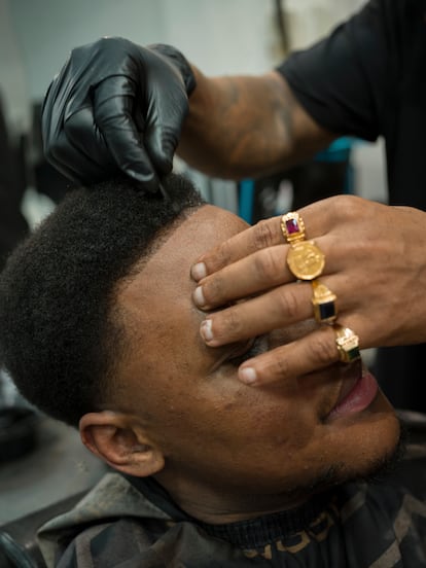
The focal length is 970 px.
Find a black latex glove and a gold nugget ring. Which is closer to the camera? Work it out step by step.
Black latex glove: at (116, 111), depth ≈ 59.7 cm
Gold nugget ring: at (323, 303), depth ≈ 53.1 cm
Depths: 53.1 < 59.7
Closer to the camera: gold nugget ring
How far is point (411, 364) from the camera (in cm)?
82.3
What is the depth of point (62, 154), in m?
0.624
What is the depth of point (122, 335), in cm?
58.8
